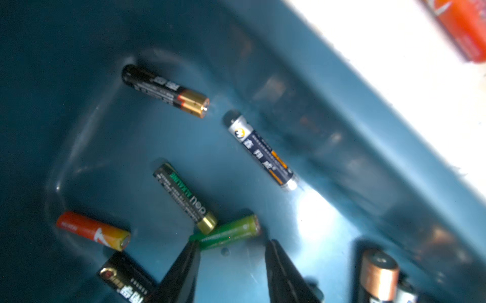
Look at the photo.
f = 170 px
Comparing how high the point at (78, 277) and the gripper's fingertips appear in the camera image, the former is lower.
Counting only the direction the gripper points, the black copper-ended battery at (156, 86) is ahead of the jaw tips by 3cm.
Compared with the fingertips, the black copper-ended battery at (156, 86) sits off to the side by 4cm to the left.
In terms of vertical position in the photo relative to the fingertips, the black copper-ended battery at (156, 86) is further up.
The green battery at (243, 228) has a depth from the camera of 9cm.
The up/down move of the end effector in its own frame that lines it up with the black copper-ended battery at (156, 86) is 8cm up.
